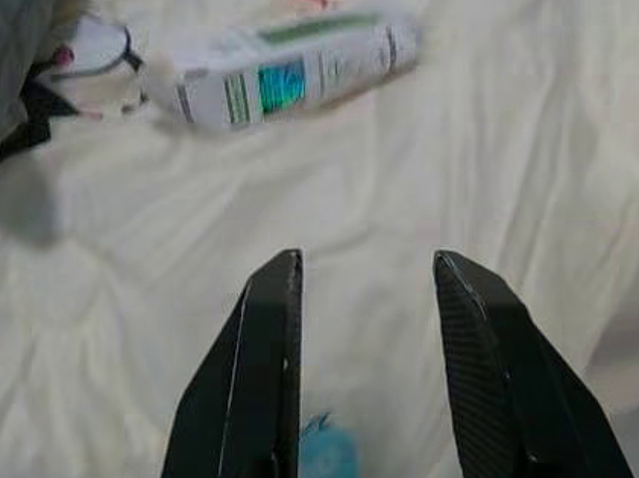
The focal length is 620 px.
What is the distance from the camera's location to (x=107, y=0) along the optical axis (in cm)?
36.0

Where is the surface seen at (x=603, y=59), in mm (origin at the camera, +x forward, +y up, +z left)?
(391, 116, -183)

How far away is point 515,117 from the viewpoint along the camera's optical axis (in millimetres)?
338

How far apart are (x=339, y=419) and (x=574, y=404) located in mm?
217

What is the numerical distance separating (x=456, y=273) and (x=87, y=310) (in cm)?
20.0

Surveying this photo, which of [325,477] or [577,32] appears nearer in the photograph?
[325,477]

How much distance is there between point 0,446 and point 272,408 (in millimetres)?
211

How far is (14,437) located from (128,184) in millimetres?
112

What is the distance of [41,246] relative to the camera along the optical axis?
26.6 cm

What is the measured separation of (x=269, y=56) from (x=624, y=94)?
23.2 cm

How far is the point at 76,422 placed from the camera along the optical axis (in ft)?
0.823

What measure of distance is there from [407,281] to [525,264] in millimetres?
65

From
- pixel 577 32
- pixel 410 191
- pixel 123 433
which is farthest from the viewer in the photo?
pixel 577 32

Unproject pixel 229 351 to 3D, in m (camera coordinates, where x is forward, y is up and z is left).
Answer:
(0.083, -0.015, 0.012)

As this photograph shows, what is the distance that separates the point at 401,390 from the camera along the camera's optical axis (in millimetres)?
287

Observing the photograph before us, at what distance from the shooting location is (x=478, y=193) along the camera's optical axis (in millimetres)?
307

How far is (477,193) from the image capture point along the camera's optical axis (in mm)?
307

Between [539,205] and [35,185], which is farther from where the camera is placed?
[539,205]

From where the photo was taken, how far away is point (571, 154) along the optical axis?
0.341 meters

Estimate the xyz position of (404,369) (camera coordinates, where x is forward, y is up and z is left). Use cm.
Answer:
(28.5, -5.8, -3.8)

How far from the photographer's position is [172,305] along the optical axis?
0.869 feet

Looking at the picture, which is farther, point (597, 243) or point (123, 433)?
point (597, 243)

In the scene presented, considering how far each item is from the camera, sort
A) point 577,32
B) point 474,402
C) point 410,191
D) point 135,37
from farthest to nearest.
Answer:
point 577,32
point 135,37
point 410,191
point 474,402
